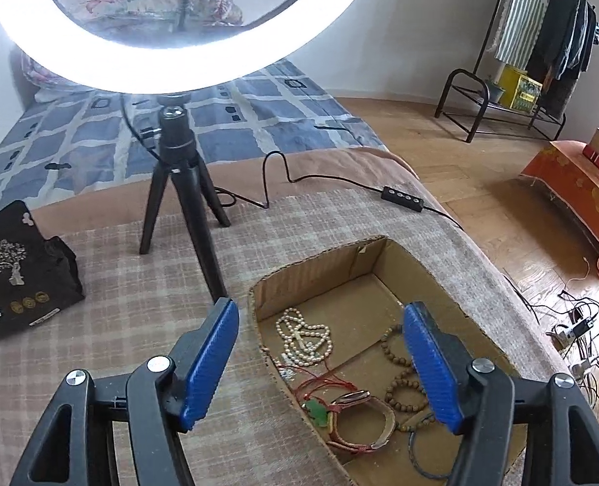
Query: What's the camera depth reading for point (402, 188)? Reply in plain English.
Result: The scene depth at point (402, 188) is 481 mm.
Query: Of point (375, 119) and point (252, 300), which has the smaller depth? Reply in plain English.
Result: Of the two, point (375, 119) and point (252, 300), the one nearest the camera is point (252, 300).
Query: Let me know the depth of point (310, 387). Reply in plain English.
Result: In camera coordinates, point (310, 387) has a depth of 248 mm.
Query: Depth check: is point (213, 78) in front of point (97, 391) from the camera's point of view? (Y/N)
Result: N
Query: what's the real distance point (252, 300) to point (310, 387)
Reply in plain English.
Result: The direct distance between point (252, 300) and point (310, 387) works out to 94 mm.
Query: What's the distance between point (97, 391) and point (375, 119)? Reply in plain English.
Result: From point (97, 391) to point (375, 119) it is 1651 mm.
Query: Please tell me the depth of point (106, 339) as seen from the camera. Reply in plain English.
Result: In this image, the depth of point (106, 339) is roughly 251 mm.
